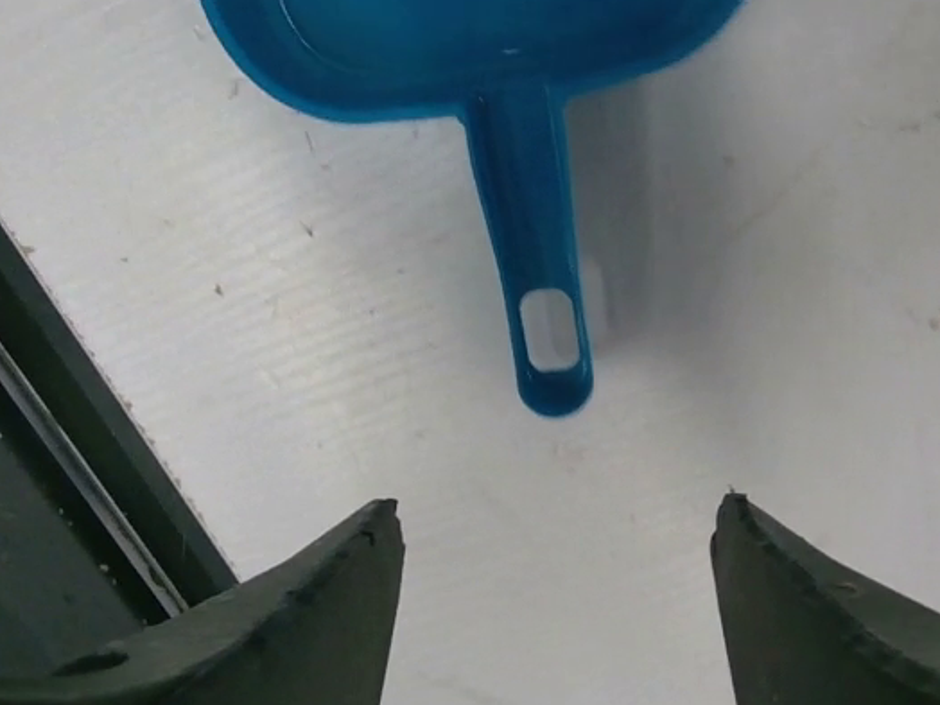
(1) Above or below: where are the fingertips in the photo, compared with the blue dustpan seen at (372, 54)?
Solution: In the photo, the fingertips are below the blue dustpan seen at (372, 54).
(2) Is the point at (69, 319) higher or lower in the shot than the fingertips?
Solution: In the shot, the point at (69, 319) appears higher than the fingertips.
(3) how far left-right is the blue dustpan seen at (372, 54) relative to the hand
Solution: Best guess: 1.6 in to the left.
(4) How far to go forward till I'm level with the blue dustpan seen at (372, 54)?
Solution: I'd say 3.6 in.
